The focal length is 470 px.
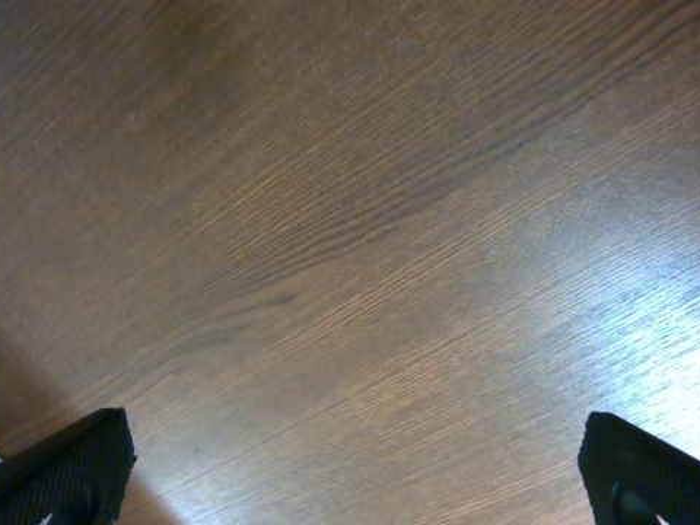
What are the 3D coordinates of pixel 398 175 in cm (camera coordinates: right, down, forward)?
(2.7, -4.8, 26.4)

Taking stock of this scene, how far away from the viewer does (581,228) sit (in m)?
0.258

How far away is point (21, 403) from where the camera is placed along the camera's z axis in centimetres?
34.8

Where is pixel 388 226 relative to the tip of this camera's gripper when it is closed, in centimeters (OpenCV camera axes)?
(2.2, -5.5, 17.8)

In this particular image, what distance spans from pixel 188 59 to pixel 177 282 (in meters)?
0.134

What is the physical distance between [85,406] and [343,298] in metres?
0.211

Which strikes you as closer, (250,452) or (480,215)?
(480,215)

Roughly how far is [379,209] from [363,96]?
6.2 centimetres

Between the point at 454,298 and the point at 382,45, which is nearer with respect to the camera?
the point at 382,45

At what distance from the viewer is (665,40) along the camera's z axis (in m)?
0.228

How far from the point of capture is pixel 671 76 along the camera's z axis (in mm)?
232

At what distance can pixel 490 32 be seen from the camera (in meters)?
0.238

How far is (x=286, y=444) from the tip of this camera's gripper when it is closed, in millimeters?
250

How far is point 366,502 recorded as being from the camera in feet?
1.077

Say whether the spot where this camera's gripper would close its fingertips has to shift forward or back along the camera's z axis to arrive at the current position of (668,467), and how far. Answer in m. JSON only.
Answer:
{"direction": "back", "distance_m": 0.025}

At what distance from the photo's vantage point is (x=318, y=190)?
273 millimetres

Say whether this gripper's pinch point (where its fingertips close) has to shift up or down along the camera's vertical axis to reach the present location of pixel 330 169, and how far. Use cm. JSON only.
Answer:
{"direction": "up", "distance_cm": 8.7}

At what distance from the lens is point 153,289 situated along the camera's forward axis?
0.307 meters

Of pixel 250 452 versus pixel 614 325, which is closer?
pixel 614 325

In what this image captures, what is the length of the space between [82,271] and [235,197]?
12.0 centimetres

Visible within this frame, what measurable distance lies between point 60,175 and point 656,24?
34.2 cm

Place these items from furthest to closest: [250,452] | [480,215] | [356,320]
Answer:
1. [250,452]
2. [356,320]
3. [480,215]

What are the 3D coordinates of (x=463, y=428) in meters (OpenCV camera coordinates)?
(0.072, 0.106, 0.302)

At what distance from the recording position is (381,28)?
0.245 m

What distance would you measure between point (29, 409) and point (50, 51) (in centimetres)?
25.1

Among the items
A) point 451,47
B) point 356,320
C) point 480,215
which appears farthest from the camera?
point 356,320

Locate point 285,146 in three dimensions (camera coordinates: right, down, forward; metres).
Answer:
(-0.037, -0.066, 0.269)
